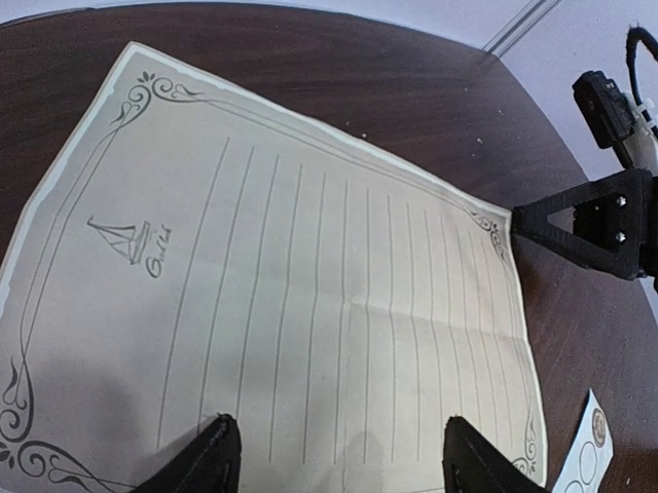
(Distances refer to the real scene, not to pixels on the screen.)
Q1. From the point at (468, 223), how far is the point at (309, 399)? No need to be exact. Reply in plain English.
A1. Looks like 145 mm.

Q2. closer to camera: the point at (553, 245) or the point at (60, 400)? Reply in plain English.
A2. The point at (60, 400).

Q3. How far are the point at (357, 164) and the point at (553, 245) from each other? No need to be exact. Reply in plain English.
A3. 135 mm

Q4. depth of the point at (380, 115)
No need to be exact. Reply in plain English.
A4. Depth: 207 mm.

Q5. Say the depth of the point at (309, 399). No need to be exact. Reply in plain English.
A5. Depth: 113 mm.

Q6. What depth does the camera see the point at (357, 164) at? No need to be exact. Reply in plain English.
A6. The camera is 174 mm from the point at (357, 164).

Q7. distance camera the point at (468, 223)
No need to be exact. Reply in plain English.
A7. About 202 mm.

